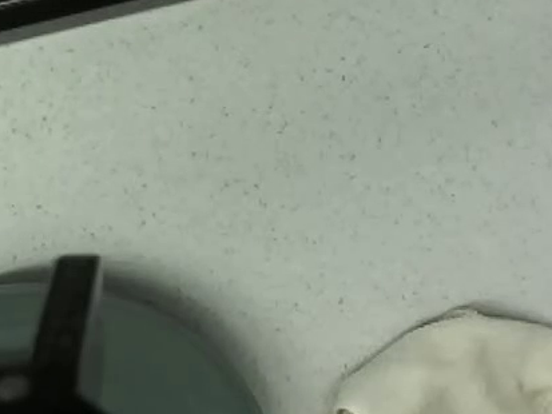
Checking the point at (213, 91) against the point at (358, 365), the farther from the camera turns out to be the point at (358, 365).
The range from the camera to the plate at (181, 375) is 507 millimetres.
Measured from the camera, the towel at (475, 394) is 548 millimetres away.
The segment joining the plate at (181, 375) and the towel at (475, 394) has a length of 161 millimetres.
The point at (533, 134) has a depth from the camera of 506 millimetres.
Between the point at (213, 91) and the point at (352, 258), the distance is 118 millimetres.
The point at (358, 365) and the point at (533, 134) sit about 152 millimetres from each other.
